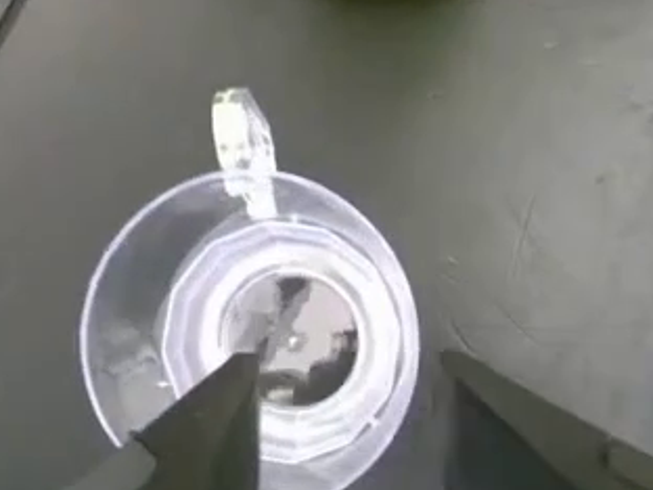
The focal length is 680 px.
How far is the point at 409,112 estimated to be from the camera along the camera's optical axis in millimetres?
233

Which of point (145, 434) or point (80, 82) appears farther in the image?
point (80, 82)

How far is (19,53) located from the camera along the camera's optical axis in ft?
0.84

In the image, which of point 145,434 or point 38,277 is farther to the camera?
point 38,277

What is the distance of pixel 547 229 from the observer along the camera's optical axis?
0.22 m

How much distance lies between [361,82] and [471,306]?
85 millimetres

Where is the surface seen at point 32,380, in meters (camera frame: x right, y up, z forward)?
(-0.106, -0.049, 0.234)

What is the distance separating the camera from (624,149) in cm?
22.4

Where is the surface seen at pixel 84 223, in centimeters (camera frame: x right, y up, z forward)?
(-8.9, 0.8, 24.1)

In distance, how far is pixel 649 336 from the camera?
214mm

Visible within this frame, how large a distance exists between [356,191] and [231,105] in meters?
0.08

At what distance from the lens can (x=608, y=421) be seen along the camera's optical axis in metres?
0.21

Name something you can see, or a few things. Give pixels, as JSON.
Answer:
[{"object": "small clear glass cup", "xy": [248, 344]}]

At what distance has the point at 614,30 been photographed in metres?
0.23

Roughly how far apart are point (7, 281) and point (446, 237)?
159mm

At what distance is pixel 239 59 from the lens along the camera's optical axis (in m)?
0.24

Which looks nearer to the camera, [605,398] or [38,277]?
[605,398]

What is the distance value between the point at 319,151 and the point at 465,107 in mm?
51
